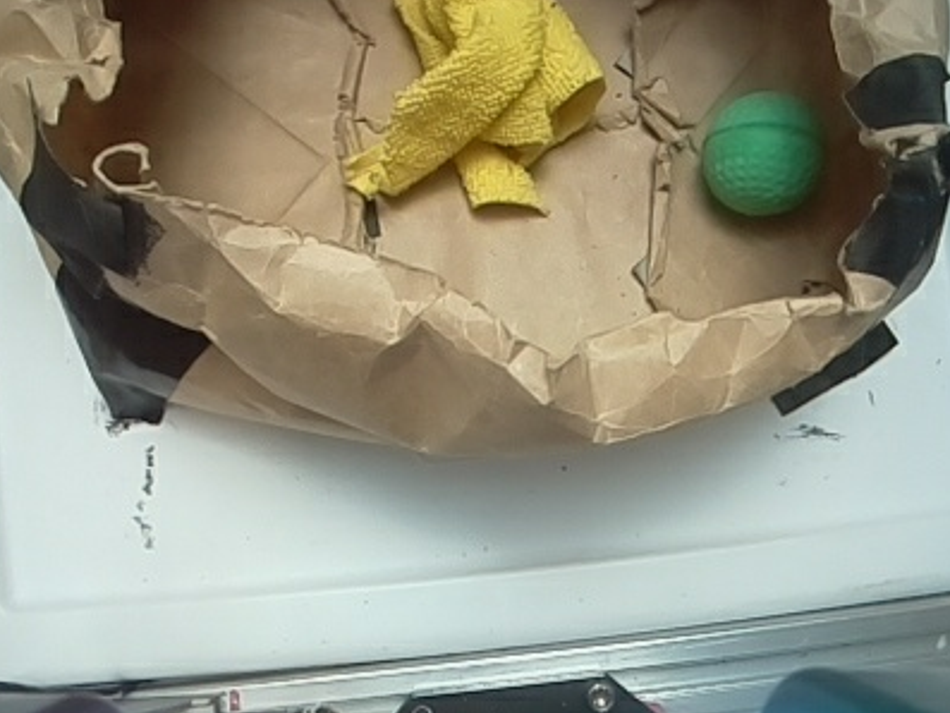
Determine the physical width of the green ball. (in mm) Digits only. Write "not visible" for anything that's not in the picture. 39
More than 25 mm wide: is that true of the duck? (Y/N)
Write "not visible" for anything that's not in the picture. not visible
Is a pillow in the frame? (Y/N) N
